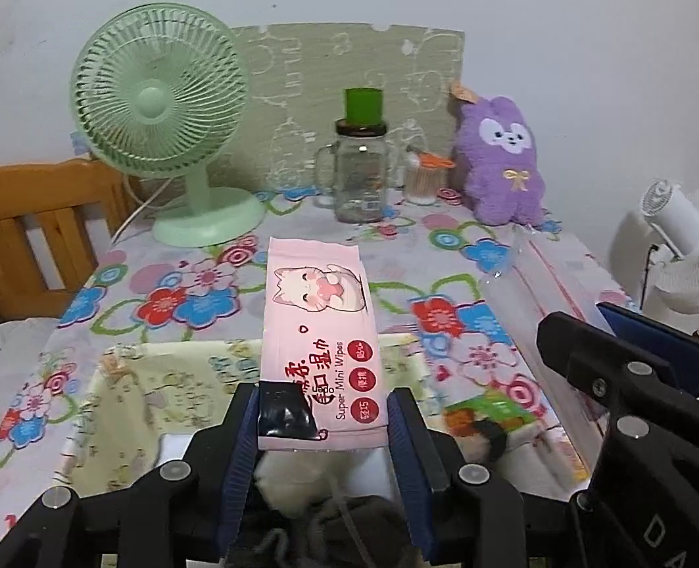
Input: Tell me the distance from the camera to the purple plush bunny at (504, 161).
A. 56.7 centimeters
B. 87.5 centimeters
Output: A.
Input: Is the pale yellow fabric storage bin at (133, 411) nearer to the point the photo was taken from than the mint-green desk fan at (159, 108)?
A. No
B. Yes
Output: B.
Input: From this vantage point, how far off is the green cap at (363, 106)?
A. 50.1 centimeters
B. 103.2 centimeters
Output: A.
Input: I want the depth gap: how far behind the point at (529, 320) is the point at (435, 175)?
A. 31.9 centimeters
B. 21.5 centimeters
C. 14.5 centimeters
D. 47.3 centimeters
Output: D.
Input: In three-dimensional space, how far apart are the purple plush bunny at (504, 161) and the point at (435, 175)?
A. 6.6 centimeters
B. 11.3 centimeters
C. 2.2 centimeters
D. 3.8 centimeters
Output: B.
